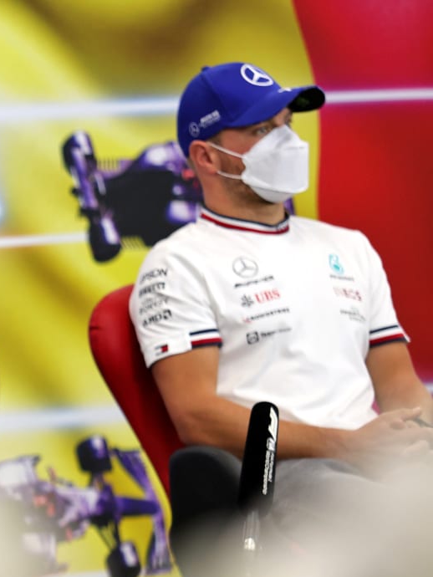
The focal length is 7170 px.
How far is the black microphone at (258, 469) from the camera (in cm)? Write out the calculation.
Edges: (266, 402), (249, 555)
True span parallel to the image plane: about 21.3 cm
Span in the image = sqrt((266 - 249)^2 + (555 - 402)^2) = 154 px
Distance = focal length * true span / span in the image = 7170 * 21.3 / 154 = 991.7 cm
